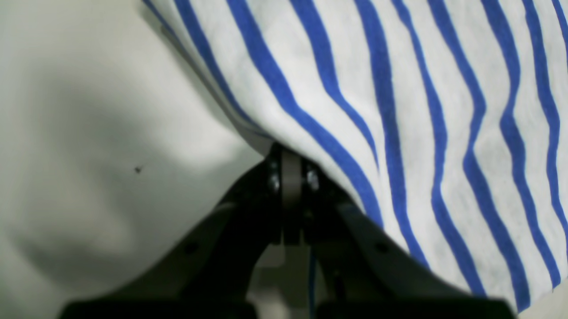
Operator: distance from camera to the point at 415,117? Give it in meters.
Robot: 0.14 meters
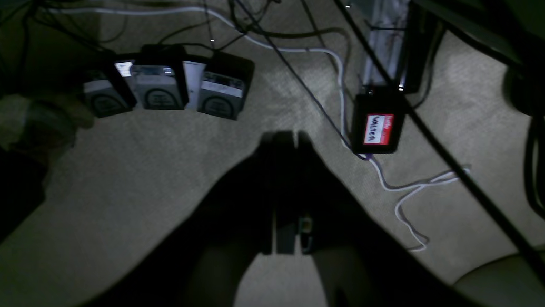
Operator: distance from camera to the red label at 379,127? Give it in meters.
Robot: 0.55 meters
